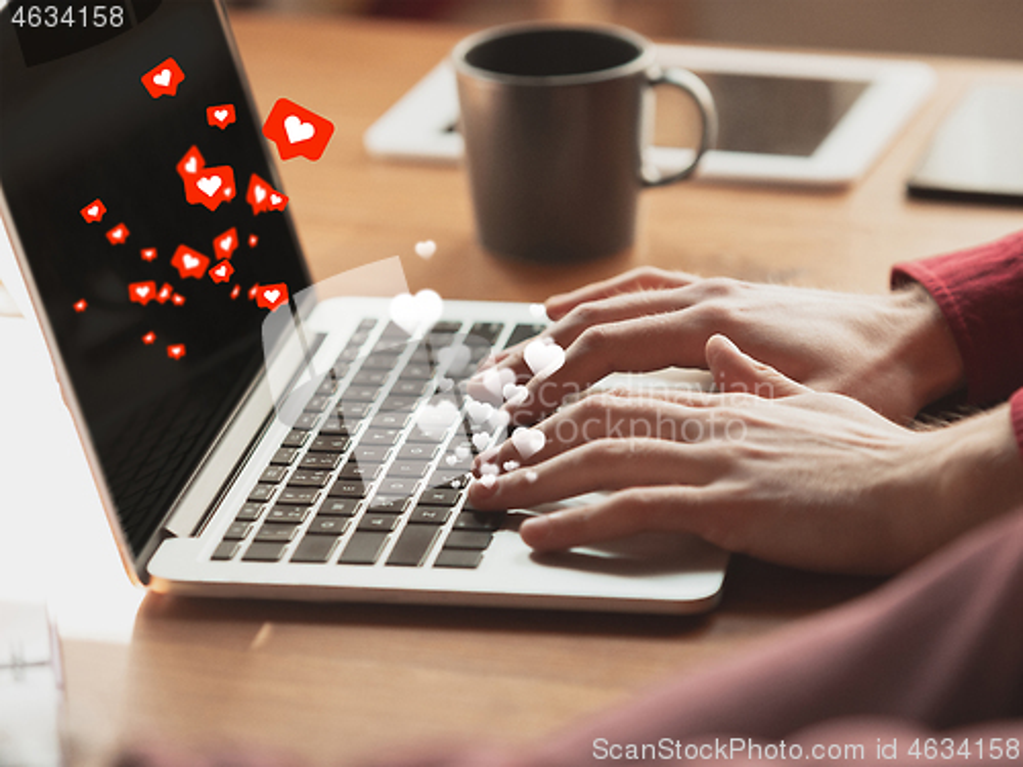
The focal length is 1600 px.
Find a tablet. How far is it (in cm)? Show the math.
Pixel: (749, 107)
Endpoints: (365, 136), (925, 99)
Span in pixels = √((925 - 365)² + (136 - 99)²) = 561 px
Actual span ≈ 26.1 cm
Depth = focal length × actual span / span in pixels = 1600 × 26.1 / 561 = 74.4 cm
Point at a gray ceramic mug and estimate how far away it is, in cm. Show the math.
Pixel: (563, 136)
Endpoints: (545, 260), (577, 27)
Span in pixels = √((577 - 545)² + (260 - 27)²) = 235 px
Actual span ≈ 9.3 cm
Depth = focal length × actual span / span in pixels = 1600 × 9.3 / 235 = 63.3 cm
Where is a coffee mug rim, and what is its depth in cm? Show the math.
Pixel: (553, 78)
Endpoints: (451, 56), (653, 54)
Span in pixels = √((653 - 451)² + (56 - 54)²) = 202 px
Actual span ≈ 7.9 cm
Depth = focal length × actual span / span in pixels = 1600 × 7.9 / 202 = 62.6 cm
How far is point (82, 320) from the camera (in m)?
0.485
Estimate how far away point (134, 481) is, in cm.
48.4
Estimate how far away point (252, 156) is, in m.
0.585
